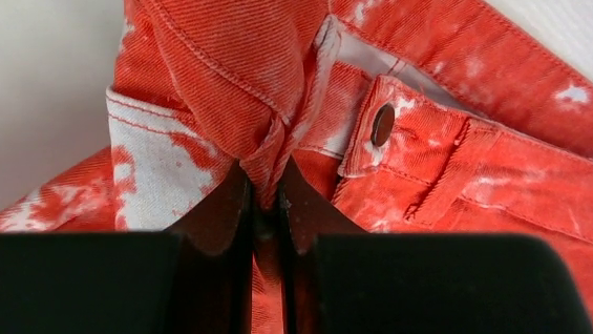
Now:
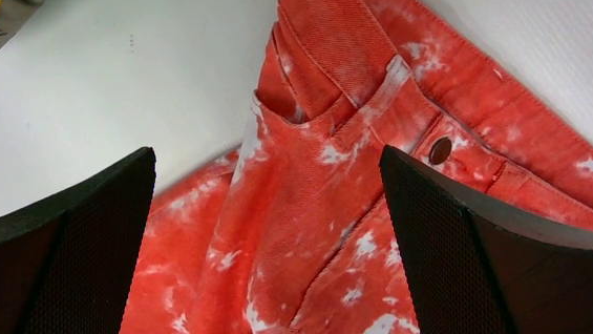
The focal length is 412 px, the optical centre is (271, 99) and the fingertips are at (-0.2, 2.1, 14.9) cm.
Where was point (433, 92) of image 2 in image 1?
[378, 37]
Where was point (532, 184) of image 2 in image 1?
[505, 139]
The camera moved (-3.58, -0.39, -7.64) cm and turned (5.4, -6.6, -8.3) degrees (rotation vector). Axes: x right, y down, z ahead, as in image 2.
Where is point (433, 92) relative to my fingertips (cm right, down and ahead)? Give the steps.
Same point in image 1: (378, 37)
Lens distortion: small
Corrected for the turn = (378, 37) rotated by (-5.4, 6.6, 8.3) degrees = (435, 95)
Shift in y = 95 - 92 = 3 px, too small to triangulate
Depth ~ 25.4 cm
Right of the camera = (x - centre x) * depth / focal length = (433 - 271) * 25.4 / 412 = 10.0 cm
Down from the camera = (y - centre y) * depth / focal length = (92 - 99) * 25.4 / 412 = -0.4 cm
Offset = (right, down, depth) - fingertips = (10.0, -0.4, 25.4) - (-0.2, 2.1, 14.9) = (10.2, -2.5, 10.5) cm
Between the fingers? no
